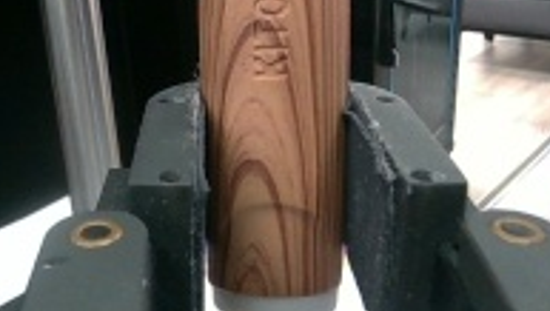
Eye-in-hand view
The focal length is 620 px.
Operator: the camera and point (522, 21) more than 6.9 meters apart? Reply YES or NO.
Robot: NO
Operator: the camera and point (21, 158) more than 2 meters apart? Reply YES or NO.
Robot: NO
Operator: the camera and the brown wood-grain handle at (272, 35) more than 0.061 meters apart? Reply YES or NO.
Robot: YES
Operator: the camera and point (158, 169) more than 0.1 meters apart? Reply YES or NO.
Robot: NO
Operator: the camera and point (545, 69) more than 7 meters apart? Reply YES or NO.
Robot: NO
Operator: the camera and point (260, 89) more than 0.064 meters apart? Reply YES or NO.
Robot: YES
